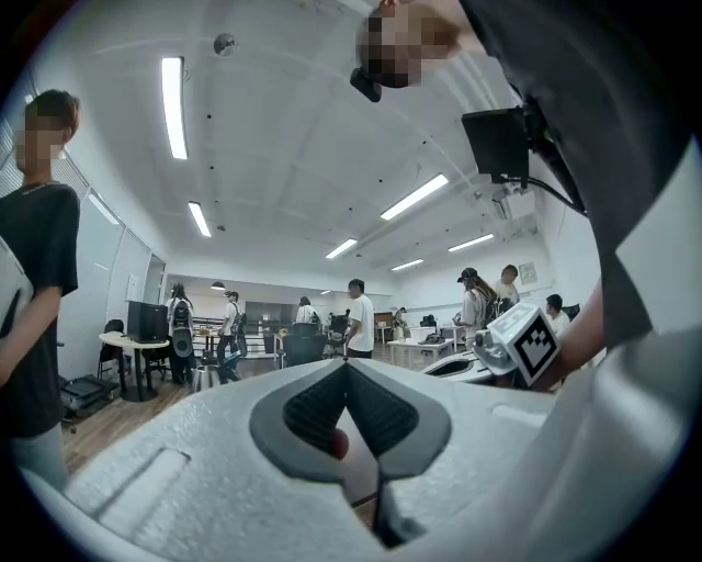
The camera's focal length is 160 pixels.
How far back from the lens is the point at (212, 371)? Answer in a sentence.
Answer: The range from the camera to the point at (212, 371) is 0.46 m.
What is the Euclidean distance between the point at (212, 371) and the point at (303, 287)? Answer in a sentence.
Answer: Measured in 3D, the distance from the point at (212, 371) to the point at (303, 287) is 4.75 m.
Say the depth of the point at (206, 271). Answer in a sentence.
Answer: The z-distance from the camera to the point at (206, 271) is 3.77 m.
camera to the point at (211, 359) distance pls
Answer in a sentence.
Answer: Along the camera's viewing axis, the point at (211, 359) is 0.64 m out.
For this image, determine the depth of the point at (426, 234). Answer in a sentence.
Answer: The distance from the camera to the point at (426, 234) is 4.59 m.
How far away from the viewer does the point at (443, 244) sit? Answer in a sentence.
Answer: The range from the camera to the point at (443, 244) is 4.99 m.
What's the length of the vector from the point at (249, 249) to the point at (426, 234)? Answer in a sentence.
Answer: The actual distance between the point at (249, 249) and the point at (426, 234) is close to 5.27 m.
